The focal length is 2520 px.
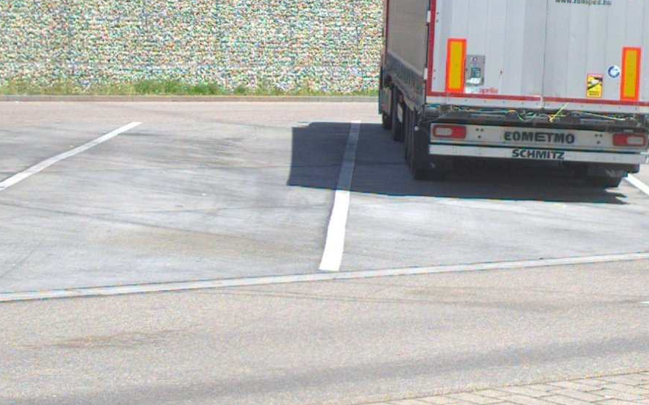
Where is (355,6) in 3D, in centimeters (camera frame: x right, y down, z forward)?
(70, -430, 5558)

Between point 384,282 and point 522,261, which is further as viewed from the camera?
point 522,261

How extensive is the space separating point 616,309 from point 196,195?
1006cm

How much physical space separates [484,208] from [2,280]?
8692 mm

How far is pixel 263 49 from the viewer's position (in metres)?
53.5

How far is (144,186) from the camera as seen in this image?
26.3 m

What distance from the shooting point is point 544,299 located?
1669 cm

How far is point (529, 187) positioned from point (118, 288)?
466 inches

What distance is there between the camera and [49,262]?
738 inches

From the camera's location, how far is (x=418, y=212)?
2461 centimetres

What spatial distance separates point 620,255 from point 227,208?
455 centimetres

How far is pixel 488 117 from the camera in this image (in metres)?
26.6

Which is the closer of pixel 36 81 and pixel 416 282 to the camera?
pixel 416 282

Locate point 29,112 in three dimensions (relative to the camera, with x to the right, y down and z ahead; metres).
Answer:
(-4.85, -1.49, 41.63)

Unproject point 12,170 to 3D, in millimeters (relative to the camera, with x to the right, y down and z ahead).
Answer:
(-3429, -354, 27838)

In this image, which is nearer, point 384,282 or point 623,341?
point 623,341

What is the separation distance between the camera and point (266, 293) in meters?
17.1

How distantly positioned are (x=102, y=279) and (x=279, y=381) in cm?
614

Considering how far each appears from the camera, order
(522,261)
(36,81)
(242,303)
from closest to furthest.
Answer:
(242,303) → (522,261) → (36,81)

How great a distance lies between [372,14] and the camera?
55899 mm

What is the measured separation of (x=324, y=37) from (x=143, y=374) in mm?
42690

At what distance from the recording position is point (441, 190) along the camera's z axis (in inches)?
1087

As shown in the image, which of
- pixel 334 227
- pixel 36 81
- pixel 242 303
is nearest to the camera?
pixel 242 303
